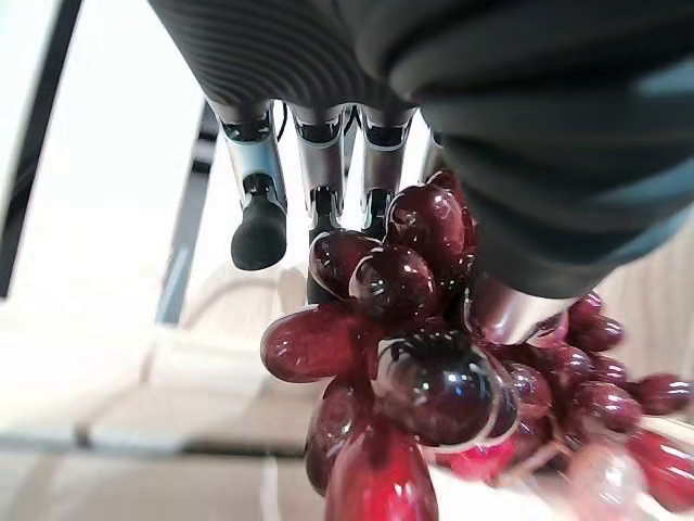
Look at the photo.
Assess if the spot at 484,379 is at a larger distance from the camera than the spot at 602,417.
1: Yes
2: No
2
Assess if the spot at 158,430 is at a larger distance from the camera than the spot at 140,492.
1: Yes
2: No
1
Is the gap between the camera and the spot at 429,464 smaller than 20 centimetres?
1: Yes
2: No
1
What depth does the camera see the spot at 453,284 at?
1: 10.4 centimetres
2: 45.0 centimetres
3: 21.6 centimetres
1
